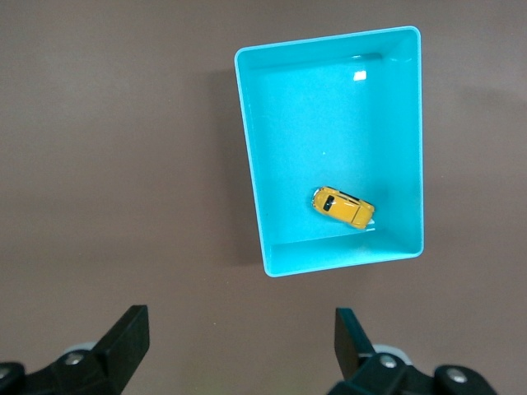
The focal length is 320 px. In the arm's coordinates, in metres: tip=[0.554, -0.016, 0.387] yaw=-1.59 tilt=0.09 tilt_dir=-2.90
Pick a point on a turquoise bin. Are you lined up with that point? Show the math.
Turquoise bin: pixel (332, 113)
Going straight down, the gripper lands at: (250, 187)
Error right in the picture ≈ 0.136 m
Error up in the picture ≈ 0.121 m
Picture right, in the arm's axes = (cos(yaw), sin(yaw)) = (cos(-1.59), sin(-1.59)) = (-0.019, -1.000)
Picture up, in the arm's axes = (-sin(yaw), cos(yaw)) = (1.000, -0.019)
Move = error right × picture right + error up × picture up = 0.136 × (-0.019, -1.000) + 0.121 × (1.000, -0.019) = (0.118, -0.138) m
Goal = tip + move = (0.554, -0.016) + (0.118, -0.138) = (0.672, -0.154) m
Length of the move = √(0.118² + (-0.138)²) = 0.182 m
Lined up (within 0.02 m)? 0.182 ≥ 0.02, so no
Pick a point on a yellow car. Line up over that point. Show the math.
Yellow car: pixel (333, 203)
Going straight down, the gripper lands at: (250, 187)
Error right in the picture ≈ 0.135 m
Error up in the picture ≈ -0.025 m
Picture right, in the arm's axes = (cos(yaw), sin(yaw)) = (cos(-1.59), sin(-1.59)) = (-0.019, -1.000)
Picture up, in the arm's axes = (-sin(yaw), cos(yaw)) = (1.000, -0.019)
Move = error right × picture right + error up × picture up = 0.135 × (-0.019, -1.000) + (-0.025) × (1.000, -0.019) = (-0.028, -0.135) m
Goal = tip + move = (0.554, -0.016) + (-0.028, -0.135) = (0.526, -0.151) m
Length of the move = √((-0.028)² + (-0.135)²) = 0.138 m
Lined up already (within 0.02 m)? 0.138 ≥ 0.02, so no
